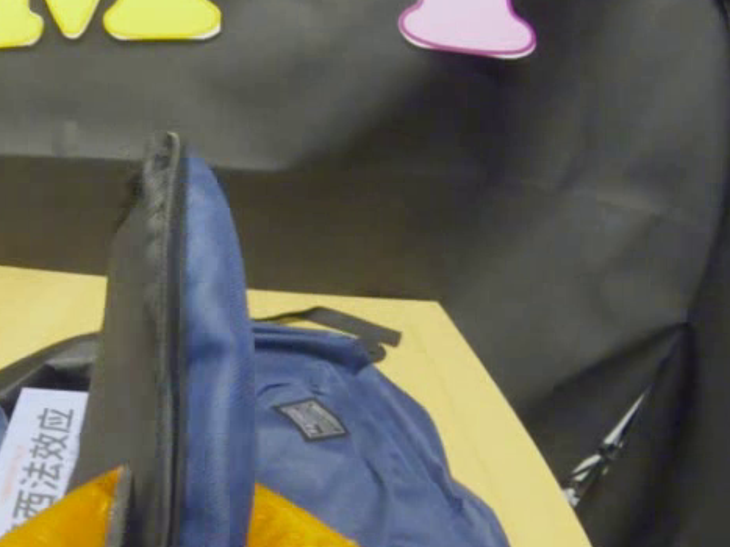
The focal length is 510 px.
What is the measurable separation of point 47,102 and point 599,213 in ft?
2.35

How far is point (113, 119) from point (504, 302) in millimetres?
560

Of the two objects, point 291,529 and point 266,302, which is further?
point 266,302

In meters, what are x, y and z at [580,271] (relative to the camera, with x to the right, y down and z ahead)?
(0.303, -0.007, 0.665)

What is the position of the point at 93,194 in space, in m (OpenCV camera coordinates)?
(-0.326, -0.116, 0.561)

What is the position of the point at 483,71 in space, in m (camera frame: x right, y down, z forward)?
(0.158, -0.260, 0.556)

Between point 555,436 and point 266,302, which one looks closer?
point 266,302

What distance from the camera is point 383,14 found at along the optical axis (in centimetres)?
52.1

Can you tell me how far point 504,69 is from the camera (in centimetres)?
55.6

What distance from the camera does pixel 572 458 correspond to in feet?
2.64

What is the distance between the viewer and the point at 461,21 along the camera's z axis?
1.722 ft

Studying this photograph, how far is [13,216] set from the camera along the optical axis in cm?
55.4

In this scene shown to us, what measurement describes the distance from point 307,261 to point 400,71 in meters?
0.28

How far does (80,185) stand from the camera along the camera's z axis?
552 millimetres

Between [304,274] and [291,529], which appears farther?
[304,274]

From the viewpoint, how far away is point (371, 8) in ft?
1.70

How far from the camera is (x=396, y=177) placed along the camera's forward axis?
0.60m

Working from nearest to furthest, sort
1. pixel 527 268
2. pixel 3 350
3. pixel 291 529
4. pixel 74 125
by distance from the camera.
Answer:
pixel 291 529, pixel 3 350, pixel 74 125, pixel 527 268

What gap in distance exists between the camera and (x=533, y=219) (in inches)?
25.09

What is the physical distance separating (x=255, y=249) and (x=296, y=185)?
0.10 m

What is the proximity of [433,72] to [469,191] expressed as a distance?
0.16 metres

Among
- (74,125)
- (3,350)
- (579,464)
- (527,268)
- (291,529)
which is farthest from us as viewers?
(579,464)

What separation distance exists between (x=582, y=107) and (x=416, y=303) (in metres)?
0.36
